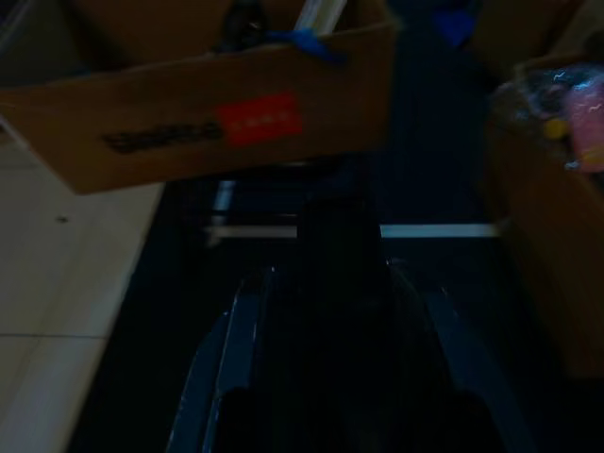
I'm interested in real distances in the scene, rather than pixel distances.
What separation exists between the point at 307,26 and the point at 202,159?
259mm

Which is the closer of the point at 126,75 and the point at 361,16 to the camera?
the point at 126,75

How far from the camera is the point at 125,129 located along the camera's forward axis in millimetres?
473

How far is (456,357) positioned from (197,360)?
0.04 m

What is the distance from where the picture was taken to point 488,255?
2.836 feet

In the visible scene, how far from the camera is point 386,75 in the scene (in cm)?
45.4

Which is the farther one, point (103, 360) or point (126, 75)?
point (103, 360)

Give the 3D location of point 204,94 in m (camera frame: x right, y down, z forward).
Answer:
(-0.110, -0.144, 0.443)

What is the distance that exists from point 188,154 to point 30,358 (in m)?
0.72

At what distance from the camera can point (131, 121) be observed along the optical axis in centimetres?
46.4

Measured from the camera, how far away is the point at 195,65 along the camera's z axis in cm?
41.1

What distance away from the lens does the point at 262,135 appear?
1.660 feet

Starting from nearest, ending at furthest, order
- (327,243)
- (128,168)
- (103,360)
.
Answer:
(327,243) < (128,168) < (103,360)

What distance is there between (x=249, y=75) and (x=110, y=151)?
21.4 cm

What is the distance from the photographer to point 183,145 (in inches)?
19.93

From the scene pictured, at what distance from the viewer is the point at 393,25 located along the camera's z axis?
1.341ft

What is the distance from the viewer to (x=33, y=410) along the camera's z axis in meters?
0.83

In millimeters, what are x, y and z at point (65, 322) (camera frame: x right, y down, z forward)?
(-563, 242, 933)

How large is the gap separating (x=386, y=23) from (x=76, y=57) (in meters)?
0.50

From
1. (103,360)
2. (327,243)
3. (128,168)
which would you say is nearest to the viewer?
(327,243)

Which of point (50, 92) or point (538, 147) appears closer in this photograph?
point (50, 92)

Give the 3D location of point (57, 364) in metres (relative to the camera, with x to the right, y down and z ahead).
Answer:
(-0.546, 0.322, 0.874)
